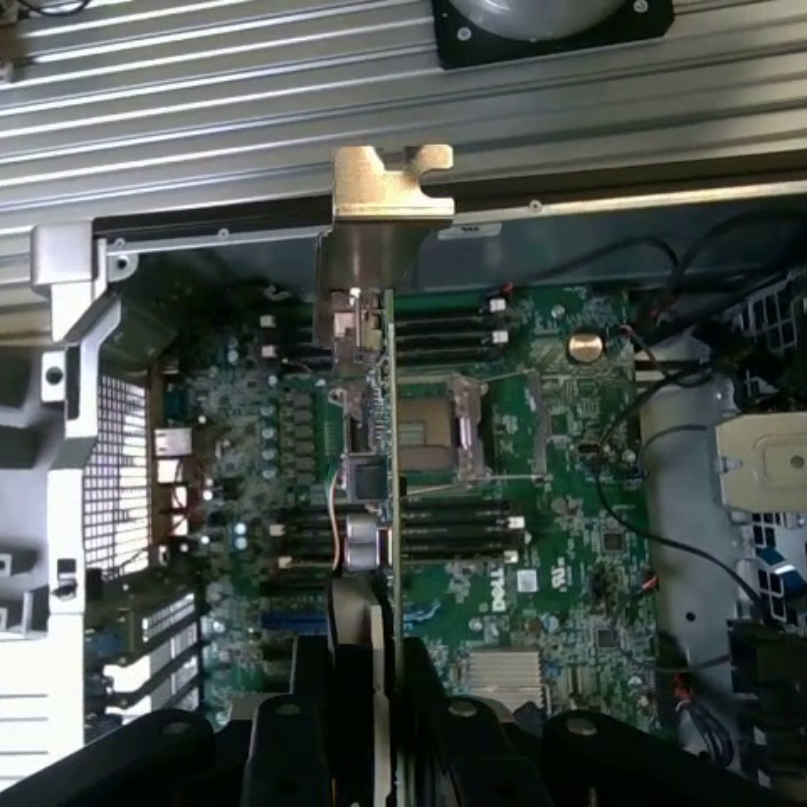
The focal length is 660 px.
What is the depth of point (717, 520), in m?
0.408
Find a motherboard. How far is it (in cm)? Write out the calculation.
Pixel: (284, 436)
Edge pixels: (163, 509), (644, 509)
Apparent span = 644 - 163 = 481 px
True span ≈ 30.2 cm
Depth = focal length · true span / apparent span = 660 · 30.2 / 481 = 41.4 cm
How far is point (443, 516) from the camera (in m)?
0.417
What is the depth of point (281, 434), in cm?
44.0
